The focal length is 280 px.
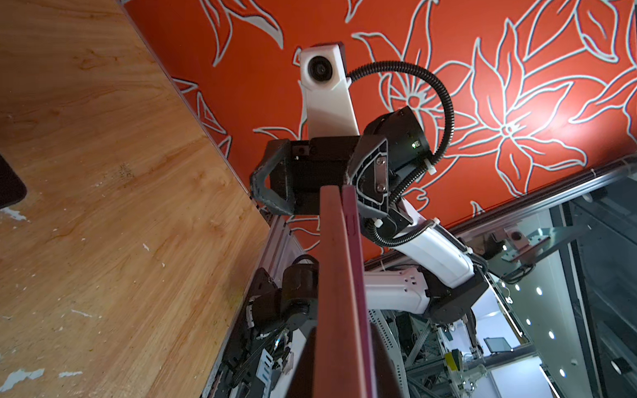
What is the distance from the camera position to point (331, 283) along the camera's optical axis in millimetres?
79

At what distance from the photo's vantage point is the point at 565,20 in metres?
0.538

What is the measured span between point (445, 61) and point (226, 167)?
549 millimetres

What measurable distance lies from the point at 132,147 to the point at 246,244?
0.270m

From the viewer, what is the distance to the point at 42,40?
38.1cm

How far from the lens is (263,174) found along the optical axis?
0.678 ft

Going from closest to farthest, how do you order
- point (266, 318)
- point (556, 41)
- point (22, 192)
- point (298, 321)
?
point (22, 192)
point (298, 321)
point (266, 318)
point (556, 41)

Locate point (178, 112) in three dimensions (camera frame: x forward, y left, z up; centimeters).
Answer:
(57.5, 28.1, 16.7)

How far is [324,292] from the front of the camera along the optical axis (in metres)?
0.078

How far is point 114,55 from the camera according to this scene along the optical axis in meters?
0.482

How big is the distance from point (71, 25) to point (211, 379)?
0.528 m

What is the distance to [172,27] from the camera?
2.044ft

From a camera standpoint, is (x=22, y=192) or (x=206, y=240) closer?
(x=22, y=192)

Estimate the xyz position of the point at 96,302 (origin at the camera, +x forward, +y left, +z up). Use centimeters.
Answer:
(33.1, 24.1, -10.5)

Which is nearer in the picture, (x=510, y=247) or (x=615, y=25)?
(x=615, y=25)

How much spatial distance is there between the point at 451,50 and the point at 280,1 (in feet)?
1.271

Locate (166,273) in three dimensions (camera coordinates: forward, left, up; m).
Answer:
(0.419, 0.214, -0.096)

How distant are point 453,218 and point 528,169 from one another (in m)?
0.222

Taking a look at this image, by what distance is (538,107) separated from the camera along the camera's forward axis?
0.623 metres

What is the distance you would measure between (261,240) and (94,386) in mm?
388

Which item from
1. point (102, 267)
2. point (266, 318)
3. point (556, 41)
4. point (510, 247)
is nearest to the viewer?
point (102, 267)

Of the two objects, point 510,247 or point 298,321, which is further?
point 510,247

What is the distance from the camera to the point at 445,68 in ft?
1.985
